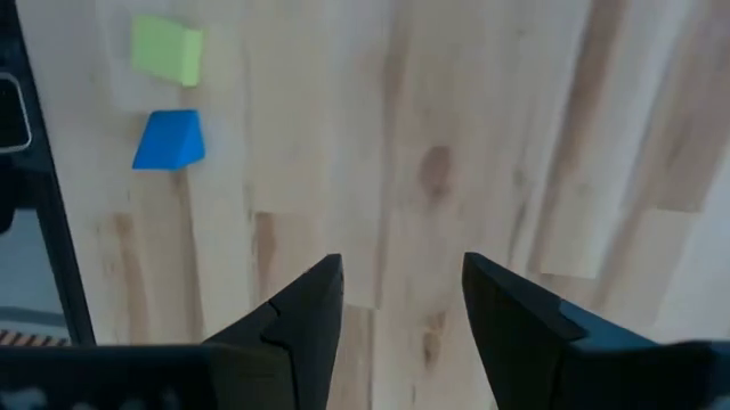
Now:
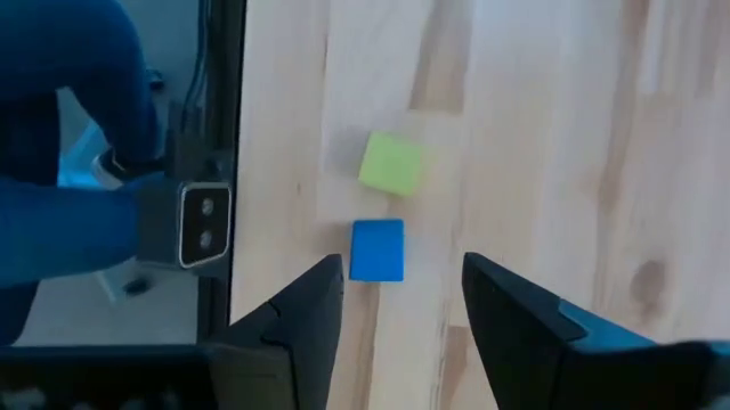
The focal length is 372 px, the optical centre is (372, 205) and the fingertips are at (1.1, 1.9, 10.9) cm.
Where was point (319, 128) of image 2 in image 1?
[96, 11]
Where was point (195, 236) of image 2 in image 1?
out of view
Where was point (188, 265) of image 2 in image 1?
out of view
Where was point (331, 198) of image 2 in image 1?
[125, 87]
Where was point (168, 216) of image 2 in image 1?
out of view
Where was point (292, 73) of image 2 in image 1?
out of view
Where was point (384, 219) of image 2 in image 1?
[180, 109]
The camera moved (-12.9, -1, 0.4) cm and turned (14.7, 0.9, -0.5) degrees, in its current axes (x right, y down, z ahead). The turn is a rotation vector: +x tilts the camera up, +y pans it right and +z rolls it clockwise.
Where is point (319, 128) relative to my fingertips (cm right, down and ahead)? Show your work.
Match in image 1: (96, 11)
Lens distortion: small
With the camera's turn undone = (96, 11) rotated by (-14.7, -0.9, 0.5) degrees = (114, 117)
Parallax in x = 114 - 319 = -205 px
Pixels from centre = 114 - 372 = -258 px
Depth = (focal length * move right - pixels from centre * move ahead) / parallax = (372 * (-12.9) - (-258) * 0.4) / (-205) = (-4798.8 - (-103.2)) / (-205) = -4695.6 / (-205) = 22.9 cm
Right of the camera = (x - centre x) * depth / focal length = (319 - 372) * 22.9 / 372 = -3.3 cm
Down from the camera = (y - centre y) * depth / focal length = (128 - 205) * 22.9 / 372 = -4.7 cm
Offset = (right, down, depth) - fingertips = (-3.3, -4.7, 22.9) - (1.1, 1.9, 10.9) = (-4.4, -6.6, 12.0) cm
Between the fingers? no
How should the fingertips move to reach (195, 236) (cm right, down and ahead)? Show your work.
Match in image 1: out of view, so can't triangulate
Estimated depth ≈ 18.9 cm
Right of the camera = (x - centre x) * depth / focal length = (195 - 372) * 18.9 / 372 = -9.0 cm
Down from the camera = (y - centre y) * depth / focal length = (236 - 205) * 18.9 / 372 = 1.6 cm
Offset = (right, down, depth) - fingertips = (-9.0, 1.6, 18.9) - (1.1, 1.9, 10.9) = (-10.1, -0.3, 8.0) cm
Between the fingers? no
